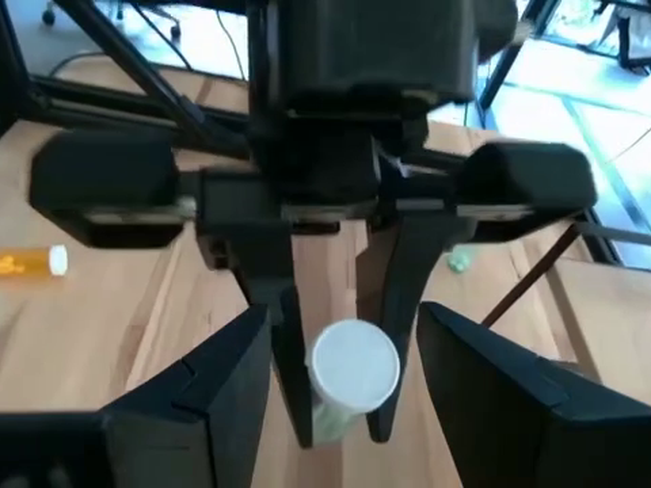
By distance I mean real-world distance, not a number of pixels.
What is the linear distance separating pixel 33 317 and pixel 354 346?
350 mm

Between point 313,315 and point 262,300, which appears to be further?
point 313,315

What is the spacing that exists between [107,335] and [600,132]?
2965 millimetres

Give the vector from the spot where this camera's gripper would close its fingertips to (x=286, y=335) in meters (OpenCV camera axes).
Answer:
(-0.019, 0.010, 0.027)

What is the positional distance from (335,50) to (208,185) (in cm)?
5.6

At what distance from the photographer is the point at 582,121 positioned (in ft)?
8.68

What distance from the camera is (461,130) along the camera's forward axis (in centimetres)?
69.6

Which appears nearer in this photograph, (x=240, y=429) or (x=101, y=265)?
(x=240, y=429)

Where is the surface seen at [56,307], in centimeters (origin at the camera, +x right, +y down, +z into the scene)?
(-23.2, 5.4, 36.6)

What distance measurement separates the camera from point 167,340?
0.37 meters

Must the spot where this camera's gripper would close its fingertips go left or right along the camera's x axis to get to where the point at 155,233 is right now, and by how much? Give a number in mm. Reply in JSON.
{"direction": "left", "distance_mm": 65}

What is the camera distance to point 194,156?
531 millimetres

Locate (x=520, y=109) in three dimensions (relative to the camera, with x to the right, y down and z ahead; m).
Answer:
(1.130, -0.786, 2.578)

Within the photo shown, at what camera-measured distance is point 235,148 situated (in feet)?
1.77

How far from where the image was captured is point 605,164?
2376mm

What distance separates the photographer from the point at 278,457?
32.8 cm

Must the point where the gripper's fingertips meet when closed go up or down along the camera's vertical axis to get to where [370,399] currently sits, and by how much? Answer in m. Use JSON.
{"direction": "down", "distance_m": 0.021}

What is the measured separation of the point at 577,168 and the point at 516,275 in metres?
0.39

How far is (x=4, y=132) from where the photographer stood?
19.24 inches

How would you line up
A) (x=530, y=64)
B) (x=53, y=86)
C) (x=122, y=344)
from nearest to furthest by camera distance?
(x=122, y=344), (x=53, y=86), (x=530, y=64)

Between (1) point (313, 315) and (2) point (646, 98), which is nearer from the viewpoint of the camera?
(1) point (313, 315)

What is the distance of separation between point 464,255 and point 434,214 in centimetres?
36.3

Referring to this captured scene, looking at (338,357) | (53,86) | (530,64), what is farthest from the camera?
(530,64)

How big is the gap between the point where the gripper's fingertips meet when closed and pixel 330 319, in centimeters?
31.5

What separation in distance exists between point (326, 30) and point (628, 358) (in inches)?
10.98

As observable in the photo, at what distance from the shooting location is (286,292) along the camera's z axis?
0.451ft

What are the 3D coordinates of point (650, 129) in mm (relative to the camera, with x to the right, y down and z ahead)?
(2029, -717, 2786)
